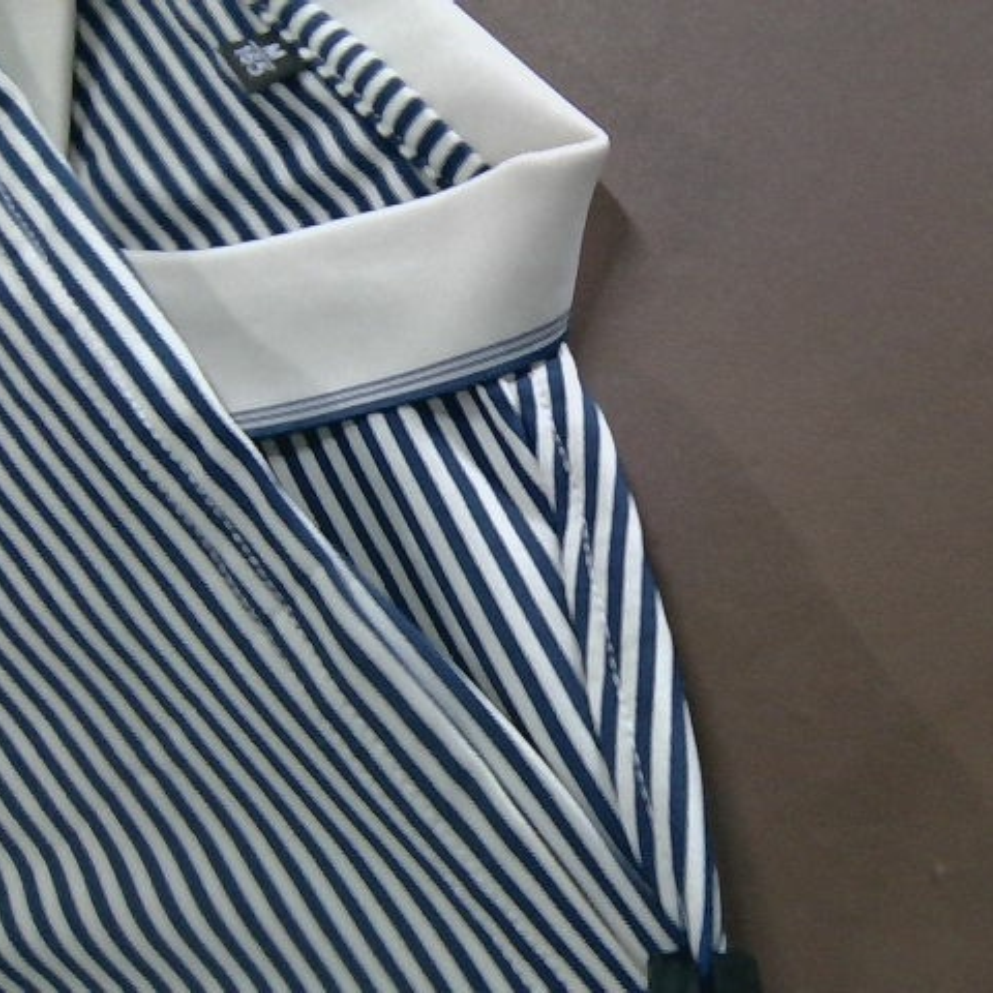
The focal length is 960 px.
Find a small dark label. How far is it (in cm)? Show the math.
Position in the image: (261, 61)
Endpoints: (235, 71), (289, 46)
Size in the image = √((289 − 235)² + (71 − 46)²) = 60 px
Physical size ≈ 1.3 cm
Distance = focal length × physical size ÷ size in the image = 960 × 1.3 ÷ 60 = 20.8 cm
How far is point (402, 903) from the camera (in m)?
0.180
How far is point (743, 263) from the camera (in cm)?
19.7
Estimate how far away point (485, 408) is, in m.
0.193
